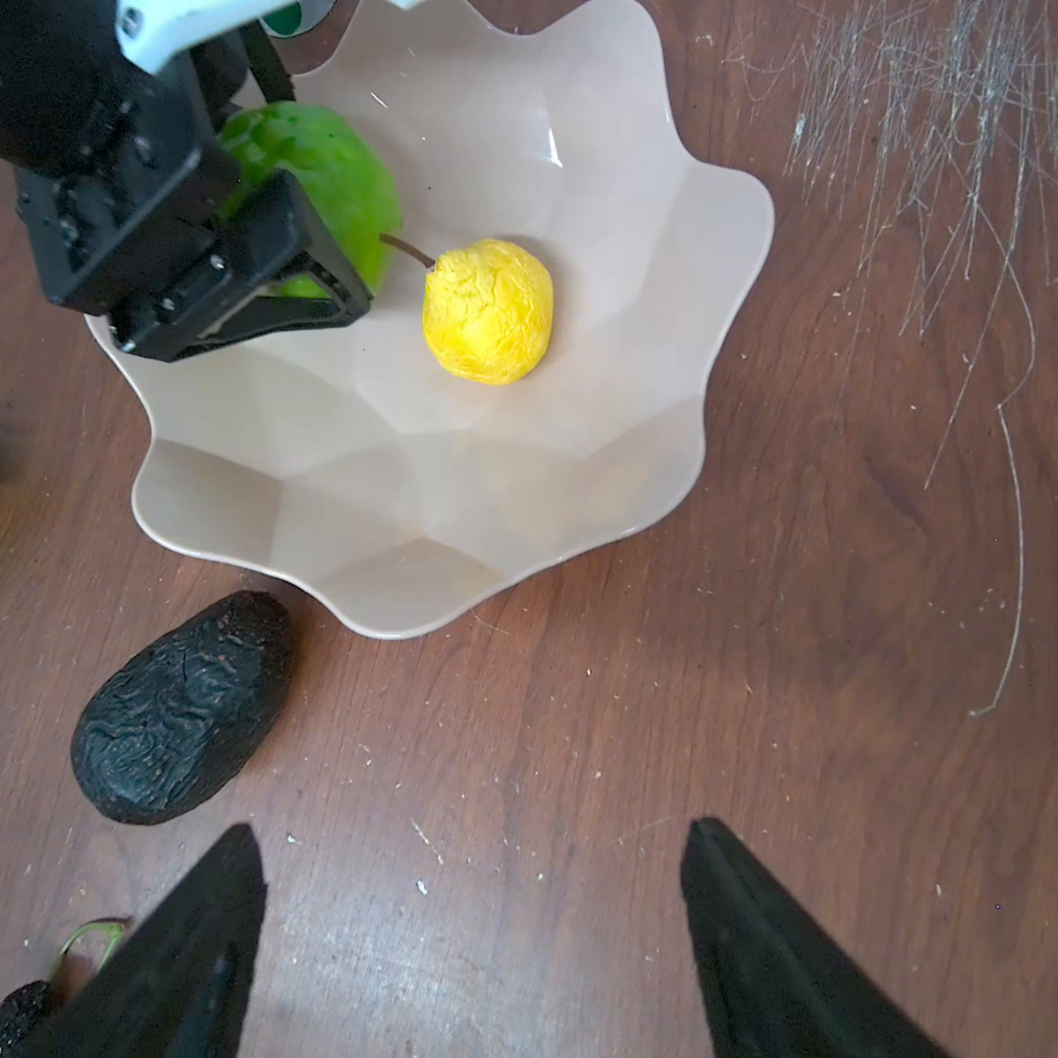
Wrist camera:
**Question:** In a horizontally flipped copy of this photo, is the dark avocado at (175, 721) to the right or left of the yellow lemon? Format: JSON
**Answer:** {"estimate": "right"}

**Question:** If rows were numbered upward starting from the bottom edge, which of the dark avocado or the yellow lemon would be in a higher-numbered row? Format: JSON
**Answer:** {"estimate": "the yellow lemon"}

**Question:** To shrink the gap between the dark avocado and the yellow lemon, which way in the picture should the dark avocado be slid, left or right? Format: JSON
**Answer:** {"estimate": "right"}

